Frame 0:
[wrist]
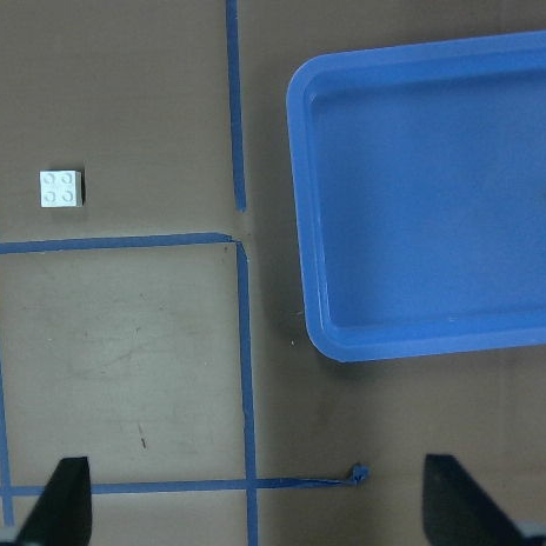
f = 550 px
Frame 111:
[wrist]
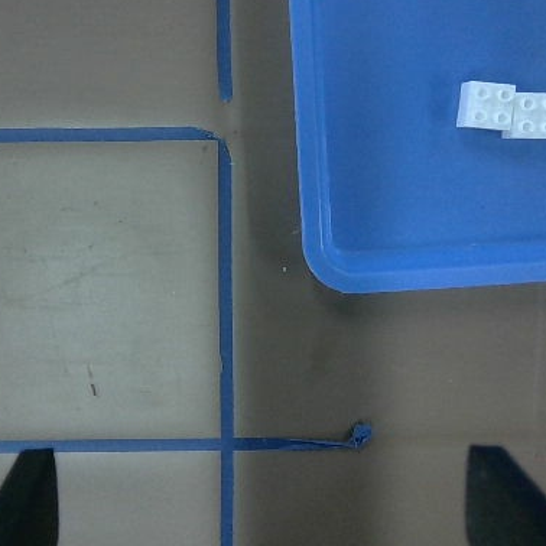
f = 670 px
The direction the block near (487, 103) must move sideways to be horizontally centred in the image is left.
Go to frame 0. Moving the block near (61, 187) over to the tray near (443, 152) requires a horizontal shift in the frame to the right.
